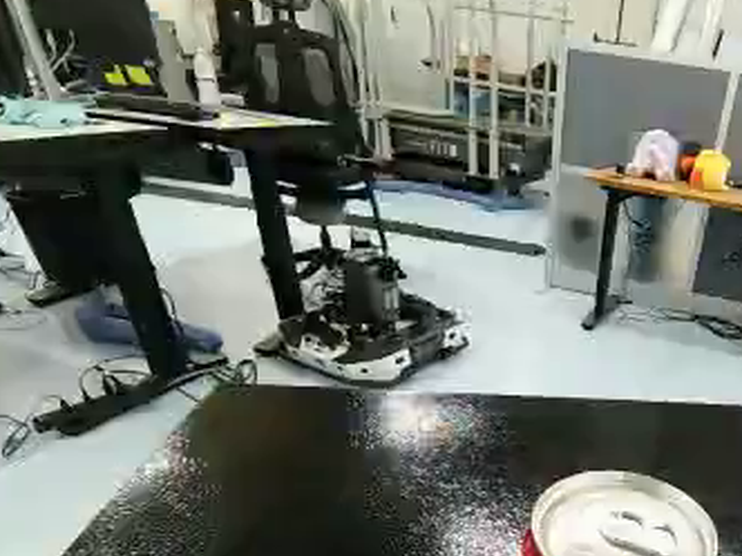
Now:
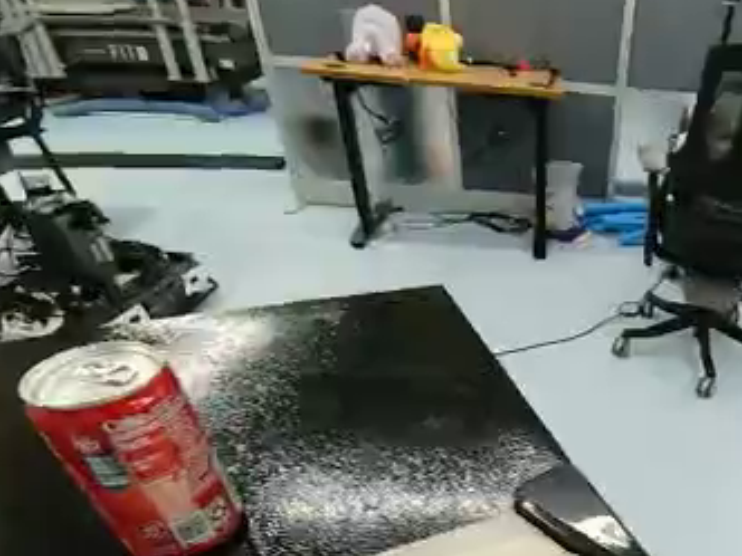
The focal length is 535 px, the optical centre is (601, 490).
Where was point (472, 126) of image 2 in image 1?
[720, 239]
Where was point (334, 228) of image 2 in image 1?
[570, 310]
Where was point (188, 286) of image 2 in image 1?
[446, 340]
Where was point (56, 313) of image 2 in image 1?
[344, 343]
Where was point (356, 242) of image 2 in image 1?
[586, 324]
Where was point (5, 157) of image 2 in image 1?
[338, 212]
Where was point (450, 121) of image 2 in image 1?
[698, 232]
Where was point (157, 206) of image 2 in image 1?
[435, 271]
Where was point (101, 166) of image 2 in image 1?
[401, 232]
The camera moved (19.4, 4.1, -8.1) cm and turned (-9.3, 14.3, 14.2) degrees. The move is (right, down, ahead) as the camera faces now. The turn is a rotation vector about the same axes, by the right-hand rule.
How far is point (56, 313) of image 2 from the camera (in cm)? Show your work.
Same point in image 1: (344, 343)
Lens distortion: too large to triangulate
Depth ≈ 164.9 cm
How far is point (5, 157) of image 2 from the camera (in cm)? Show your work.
Same point in image 1: (338, 212)
Lens distortion: too large to triangulate
Depth ≈ 201.1 cm
